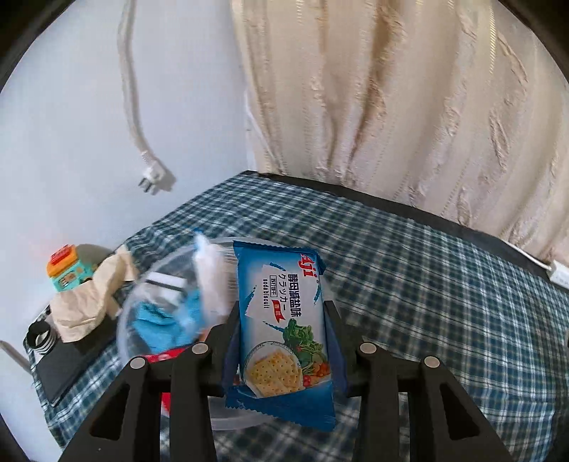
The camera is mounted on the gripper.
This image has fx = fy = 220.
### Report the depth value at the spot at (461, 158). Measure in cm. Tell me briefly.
The spot at (461, 158) lies at roughly 30.0cm from the camera.

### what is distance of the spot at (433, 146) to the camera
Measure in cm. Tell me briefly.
The spot at (433, 146) appears at a camera distance of 30.7cm.

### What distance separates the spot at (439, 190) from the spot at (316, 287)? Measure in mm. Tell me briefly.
Measured point to point, the spot at (439, 190) and the spot at (316, 287) are 424mm apart.

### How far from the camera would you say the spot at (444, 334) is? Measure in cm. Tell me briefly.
The range from the camera to the spot at (444, 334) is 19.3cm.

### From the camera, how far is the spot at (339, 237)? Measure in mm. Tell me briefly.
The z-distance from the camera to the spot at (339, 237) is 339mm.

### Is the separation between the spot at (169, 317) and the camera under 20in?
Yes.

